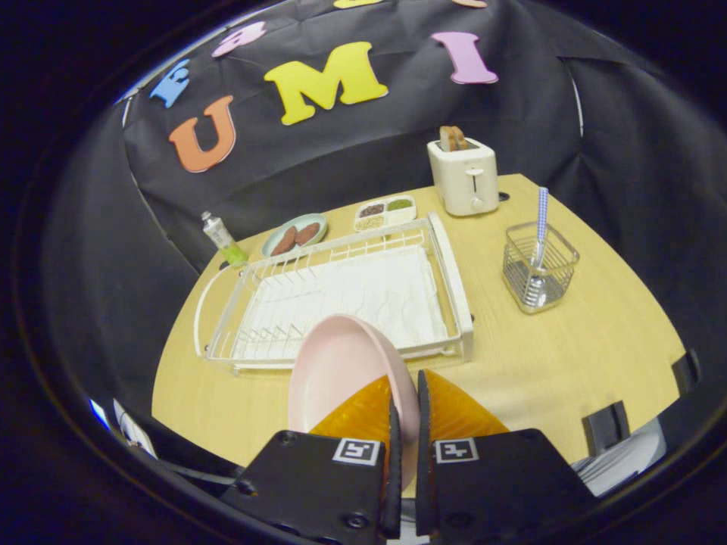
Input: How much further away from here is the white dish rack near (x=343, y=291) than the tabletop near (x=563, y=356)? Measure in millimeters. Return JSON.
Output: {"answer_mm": 214}
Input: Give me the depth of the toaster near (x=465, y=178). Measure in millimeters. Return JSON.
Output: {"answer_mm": 427}
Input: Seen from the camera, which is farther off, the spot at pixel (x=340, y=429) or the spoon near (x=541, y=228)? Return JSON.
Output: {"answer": "spoon near (x=541, y=228)"}
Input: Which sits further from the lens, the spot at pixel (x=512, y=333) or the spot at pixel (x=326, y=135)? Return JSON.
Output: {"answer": "spot at pixel (x=326, y=135)"}
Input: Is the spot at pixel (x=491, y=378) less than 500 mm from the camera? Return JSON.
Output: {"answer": true}
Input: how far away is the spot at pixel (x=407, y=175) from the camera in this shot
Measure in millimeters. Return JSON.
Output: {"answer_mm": 741}
